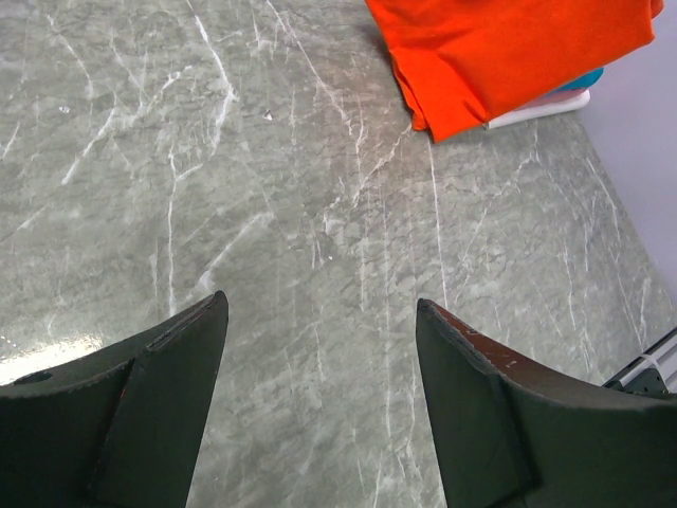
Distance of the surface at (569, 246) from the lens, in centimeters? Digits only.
59.4

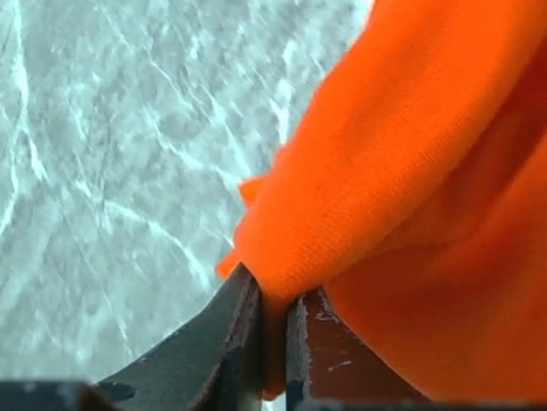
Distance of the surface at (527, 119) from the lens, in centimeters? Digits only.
16.4

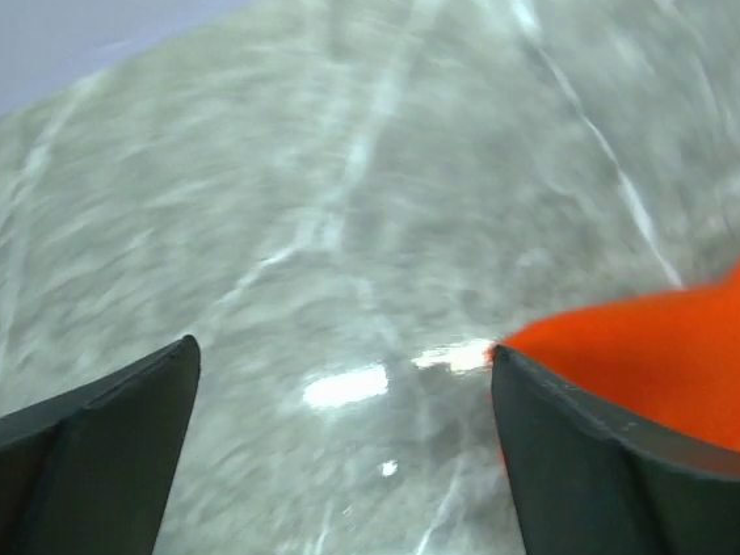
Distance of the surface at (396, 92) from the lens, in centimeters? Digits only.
27.0

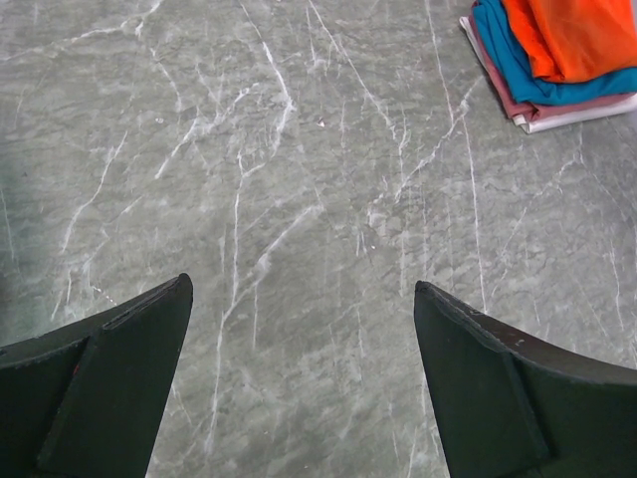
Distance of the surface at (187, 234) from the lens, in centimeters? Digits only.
36.2

